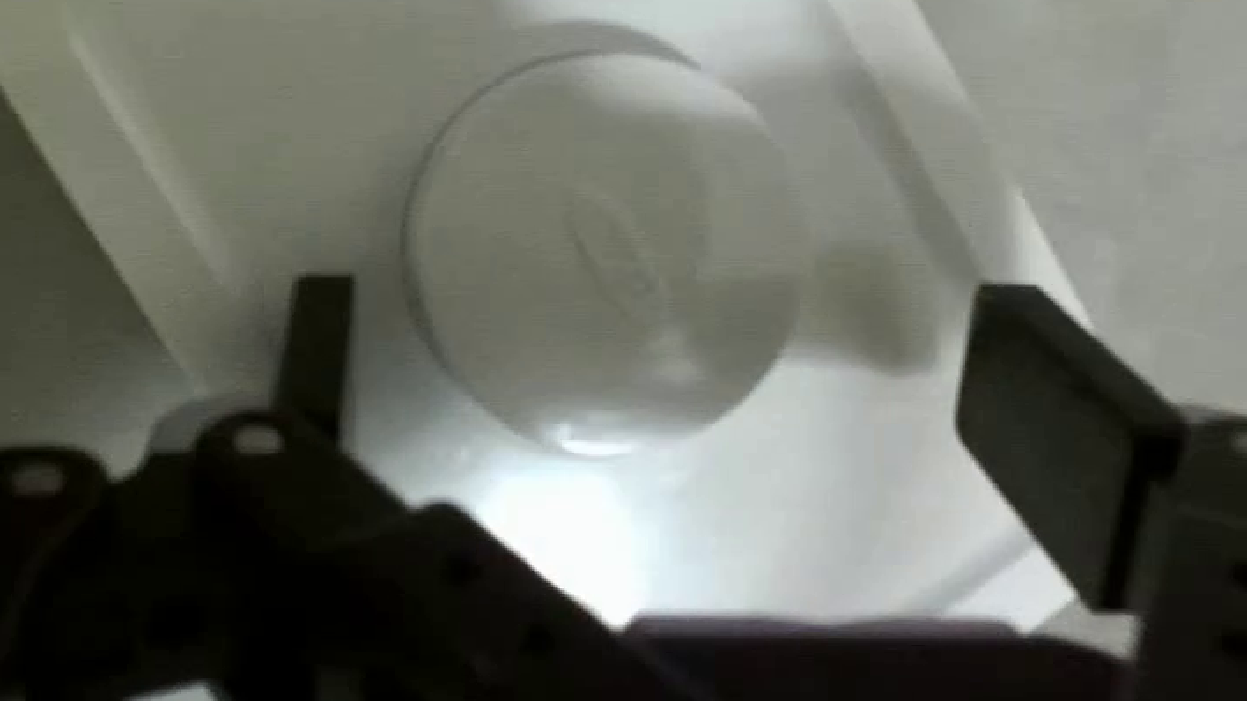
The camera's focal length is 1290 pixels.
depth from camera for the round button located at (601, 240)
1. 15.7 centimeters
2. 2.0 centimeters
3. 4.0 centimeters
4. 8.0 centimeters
1. 15.7 centimeters
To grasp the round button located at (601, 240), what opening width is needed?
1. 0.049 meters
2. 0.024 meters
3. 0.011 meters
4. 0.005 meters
1. 0.049 meters
